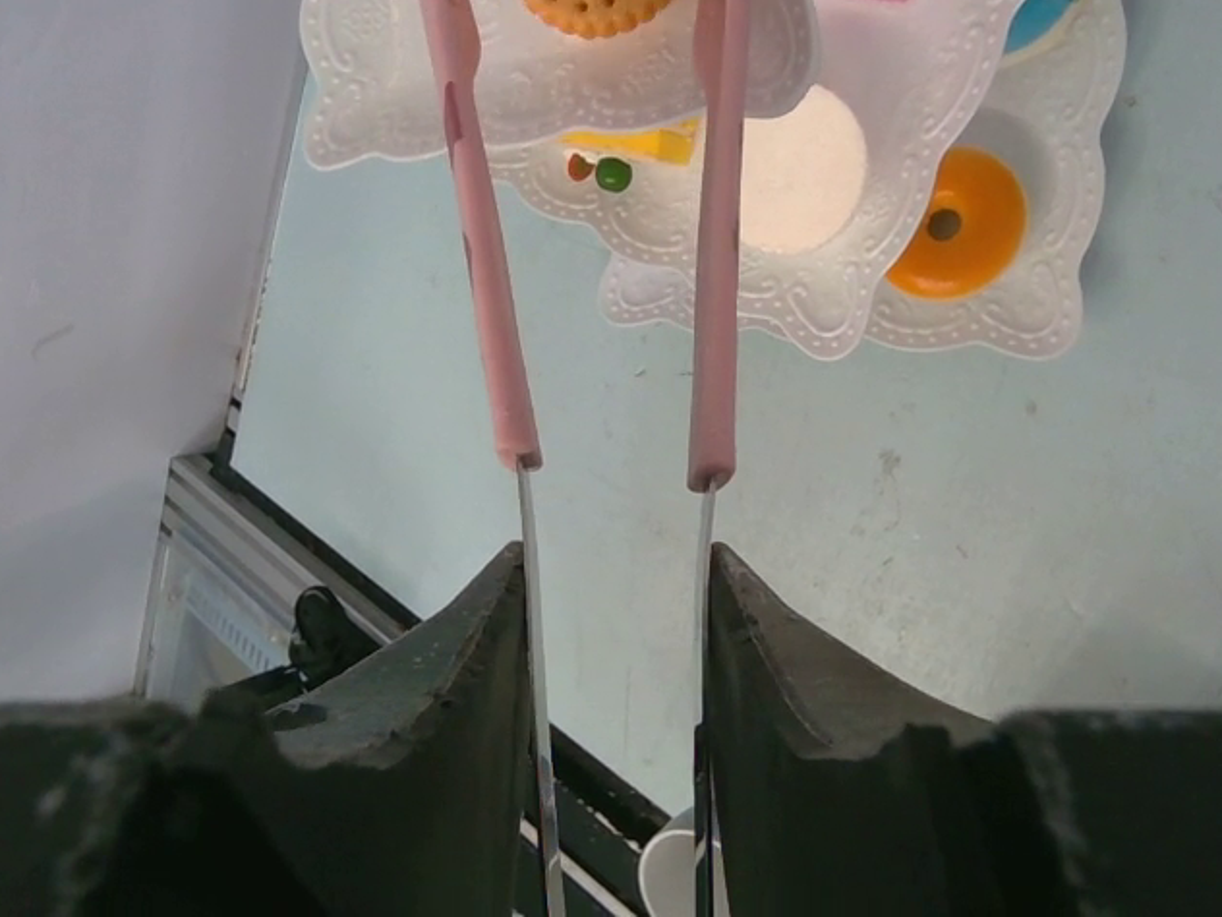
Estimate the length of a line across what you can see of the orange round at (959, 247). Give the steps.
Real span ≈ 6.2 cm
Edges: (933, 299), (1002, 163)
Span in the image = √((1002 - 933)² + (299 - 163)²) = 153 px
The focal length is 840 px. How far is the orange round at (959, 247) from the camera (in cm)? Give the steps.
Distance from the camera = focal length · real span / span in the image = 840 · 6.2 / 153 = 34.0 cm
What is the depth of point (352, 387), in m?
0.627
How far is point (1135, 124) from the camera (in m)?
0.349
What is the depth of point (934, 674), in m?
0.424
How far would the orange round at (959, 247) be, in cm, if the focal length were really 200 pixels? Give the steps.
Distance from the camera = focal length · real span / span in the image = 200 · 6.2 / 153 = 8.1 cm
